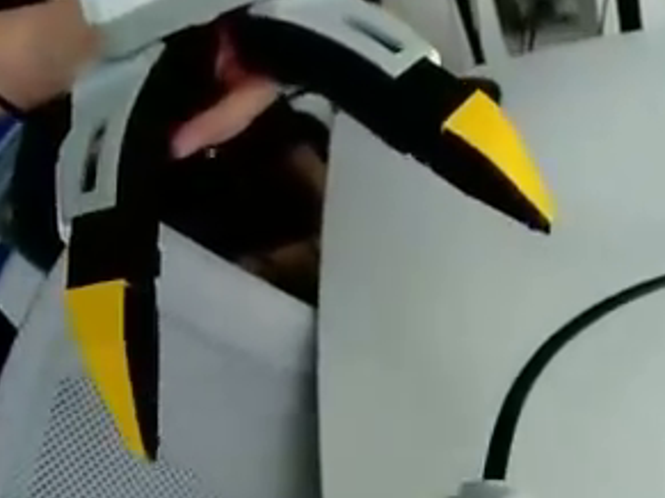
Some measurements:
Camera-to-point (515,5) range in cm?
221.8
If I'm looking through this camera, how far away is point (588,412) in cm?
20.1
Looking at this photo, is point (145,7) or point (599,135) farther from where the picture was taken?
point (599,135)
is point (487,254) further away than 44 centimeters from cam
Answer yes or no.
no
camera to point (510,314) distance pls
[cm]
26.1
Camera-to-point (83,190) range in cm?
13.6
